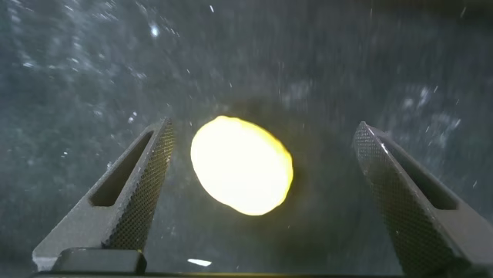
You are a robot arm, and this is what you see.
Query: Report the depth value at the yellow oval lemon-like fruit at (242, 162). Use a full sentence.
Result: The yellow oval lemon-like fruit at (242, 162) lies at roughly 17.3 cm from the camera.
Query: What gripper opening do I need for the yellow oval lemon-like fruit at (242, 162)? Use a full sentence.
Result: The width of the yellow oval lemon-like fruit at (242, 162) is 7.6 cm.
